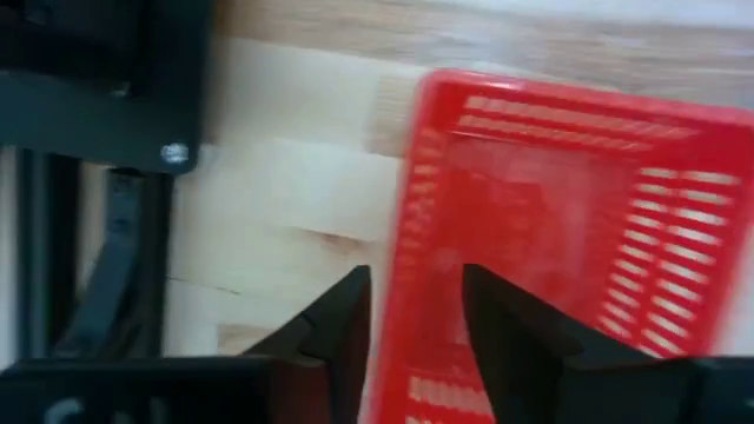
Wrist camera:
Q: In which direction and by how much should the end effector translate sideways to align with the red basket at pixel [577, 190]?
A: 0.085 m right
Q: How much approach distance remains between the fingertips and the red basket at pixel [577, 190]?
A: 0.080 m
